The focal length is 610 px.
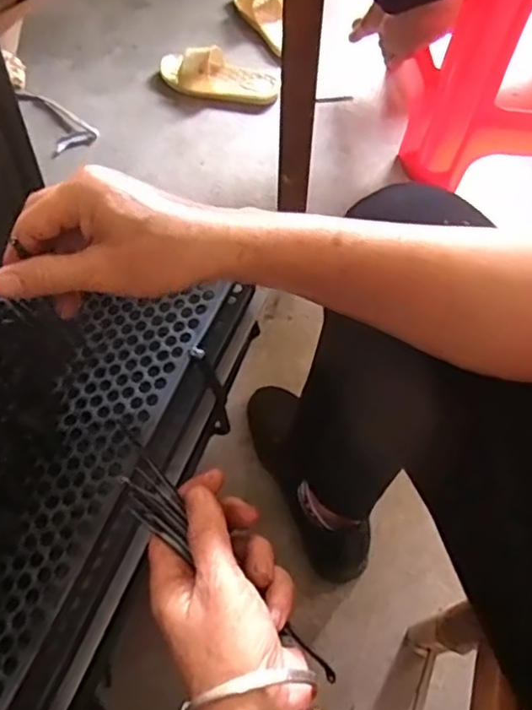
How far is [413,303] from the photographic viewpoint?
328 millimetres

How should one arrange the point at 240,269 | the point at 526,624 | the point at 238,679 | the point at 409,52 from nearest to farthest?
the point at 238,679 < the point at 240,269 < the point at 526,624 < the point at 409,52

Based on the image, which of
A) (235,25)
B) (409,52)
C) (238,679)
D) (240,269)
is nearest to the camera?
(238,679)

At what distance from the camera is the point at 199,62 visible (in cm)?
112.0

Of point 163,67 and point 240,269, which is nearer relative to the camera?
point 240,269

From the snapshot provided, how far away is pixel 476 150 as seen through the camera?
3.210 feet

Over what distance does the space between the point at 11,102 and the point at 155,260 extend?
33.7 cm

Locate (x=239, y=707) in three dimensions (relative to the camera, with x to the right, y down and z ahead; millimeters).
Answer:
(-11, 149, 269)

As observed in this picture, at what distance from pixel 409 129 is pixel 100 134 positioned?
55.1 cm

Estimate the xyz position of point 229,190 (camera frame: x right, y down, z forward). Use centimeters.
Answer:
(-6.4, -29.4, 107.6)

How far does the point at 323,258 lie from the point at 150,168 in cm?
87.3

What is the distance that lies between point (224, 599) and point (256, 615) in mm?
18

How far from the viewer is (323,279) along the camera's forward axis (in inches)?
12.76

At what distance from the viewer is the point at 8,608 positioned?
338mm

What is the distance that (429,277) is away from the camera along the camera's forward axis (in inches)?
12.55

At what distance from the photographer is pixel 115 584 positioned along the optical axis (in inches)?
15.96

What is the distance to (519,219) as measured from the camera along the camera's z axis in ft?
3.413

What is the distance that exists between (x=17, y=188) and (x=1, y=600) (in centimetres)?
37.6

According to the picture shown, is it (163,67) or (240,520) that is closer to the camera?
(240,520)

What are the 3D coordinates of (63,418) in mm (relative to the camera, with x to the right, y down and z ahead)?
(-126, 39, 386)

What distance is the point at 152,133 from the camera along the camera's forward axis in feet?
3.646

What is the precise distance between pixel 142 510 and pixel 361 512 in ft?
1.179
